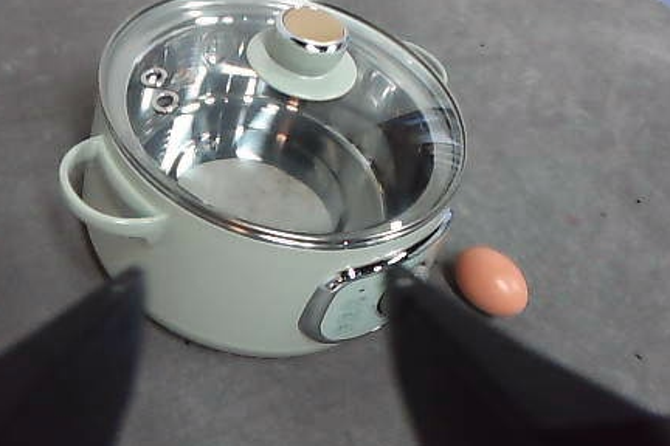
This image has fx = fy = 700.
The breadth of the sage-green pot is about 22.0 centimeters.
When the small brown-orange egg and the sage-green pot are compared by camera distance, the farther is the small brown-orange egg.
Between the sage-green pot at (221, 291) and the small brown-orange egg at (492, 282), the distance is 22.5 centimeters.
